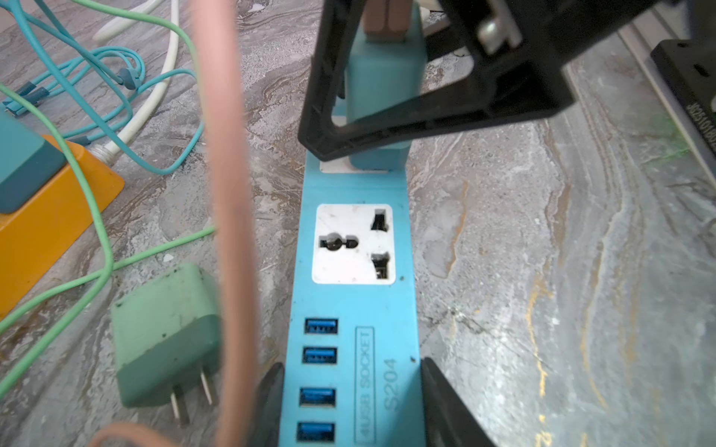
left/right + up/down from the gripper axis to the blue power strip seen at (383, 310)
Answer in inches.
right by 0.5 / up by 0.8

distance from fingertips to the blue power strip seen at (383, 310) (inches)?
1.0

